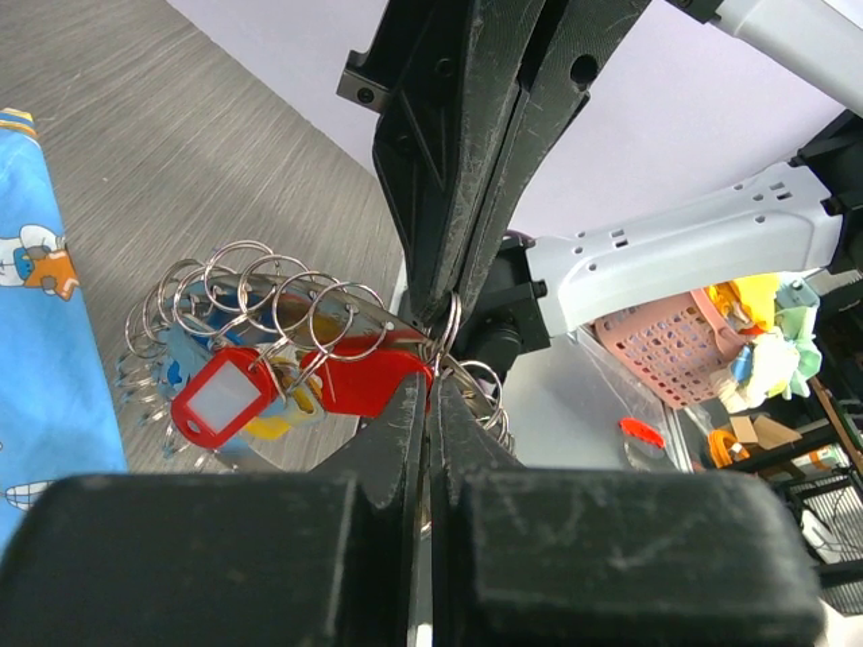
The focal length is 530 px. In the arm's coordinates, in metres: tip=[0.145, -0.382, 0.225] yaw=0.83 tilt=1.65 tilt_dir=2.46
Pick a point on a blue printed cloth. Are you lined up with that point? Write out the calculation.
Blue printed cloth: pixel (58, 423)
Spot straight below the gripper: (161, 583)
Error right in the image: about -0.076 m
Error up in the image: about 0.056 m
Image right, in the arm's axes = (cos(yaw), sin(yaw)) = (cos(0.83), sin(0.83)) = (0.675, 0.738)
Image up, in the arm's axes = (-sin(yaw), cos(yaw)) = (-0.738, 0.675)
Move = error right * image right + error up * image up = -0.076 * (0.675, 0.738) + 0.056 * (-0.738, 0.675) = (-0.093, -0.018) m
Target = tip + move = (0.145, -0.382) + (-0.093, -0.018) = (0.052, -0.400) m
Length of the move = sqrt((-0.093)^2 + (-0.018)^2) = 0.095 m
Lined up (within 0.02 m)? 0.095 >= 0.02, so no
